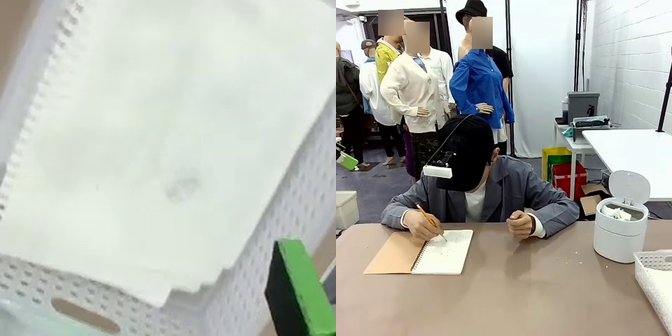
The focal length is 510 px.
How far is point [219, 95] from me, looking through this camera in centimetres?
35.7

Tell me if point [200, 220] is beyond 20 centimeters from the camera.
yes

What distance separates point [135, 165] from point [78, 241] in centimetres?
7.0

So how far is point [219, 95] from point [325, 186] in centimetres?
9.7

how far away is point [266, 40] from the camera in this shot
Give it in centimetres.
34.5

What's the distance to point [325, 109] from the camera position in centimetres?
36.4

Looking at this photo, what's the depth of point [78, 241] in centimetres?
36.8

